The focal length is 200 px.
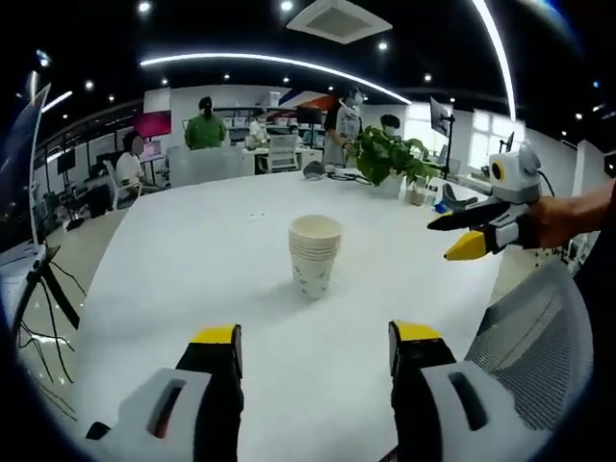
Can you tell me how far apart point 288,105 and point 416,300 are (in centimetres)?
584.6

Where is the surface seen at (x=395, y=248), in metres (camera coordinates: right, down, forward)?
(0.199, 0.043, 0.461)

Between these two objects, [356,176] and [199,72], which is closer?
[356,176]

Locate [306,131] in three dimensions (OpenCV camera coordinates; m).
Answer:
(-0.137, -2.307, 4.334)

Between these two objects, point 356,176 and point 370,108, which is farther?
point 370,108

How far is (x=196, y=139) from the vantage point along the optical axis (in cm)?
186.0

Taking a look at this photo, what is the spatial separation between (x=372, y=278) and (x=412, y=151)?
0.667 m

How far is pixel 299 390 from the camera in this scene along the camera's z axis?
173 mm

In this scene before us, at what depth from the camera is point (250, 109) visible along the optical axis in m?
4.147

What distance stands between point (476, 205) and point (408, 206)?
56.2 cm

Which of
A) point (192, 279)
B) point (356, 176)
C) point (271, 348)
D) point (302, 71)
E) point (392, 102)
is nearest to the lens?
point (271, 348)

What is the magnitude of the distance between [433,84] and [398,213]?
5110mm

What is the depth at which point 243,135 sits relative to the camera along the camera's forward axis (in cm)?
432.2

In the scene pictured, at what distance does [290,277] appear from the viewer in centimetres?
35.5

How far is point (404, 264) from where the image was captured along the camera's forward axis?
1.330ft

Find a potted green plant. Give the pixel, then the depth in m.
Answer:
(387, 156), 0.735 m

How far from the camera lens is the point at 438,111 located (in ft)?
5.251

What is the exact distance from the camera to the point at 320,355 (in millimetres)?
218
